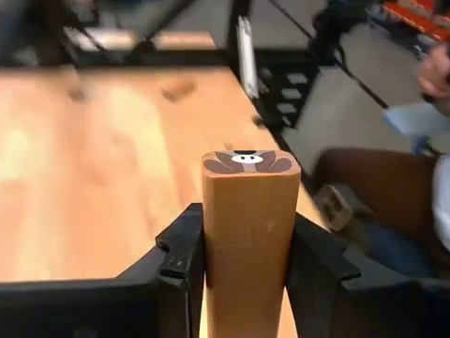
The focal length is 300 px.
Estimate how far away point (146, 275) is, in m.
0.060
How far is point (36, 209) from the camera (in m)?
0.363
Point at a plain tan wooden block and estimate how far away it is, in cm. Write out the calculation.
Position in the image: (249, 236)
Endpoints: (205, 244), (290, 244)
Size in pixels = 290 - 205 = 85 px
Actual size ≈ 2.3 cm
Depth = focal length × actual size / size in pixels = 300 × 2.3 / 85 = 8.1 cm
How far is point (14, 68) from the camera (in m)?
0.562
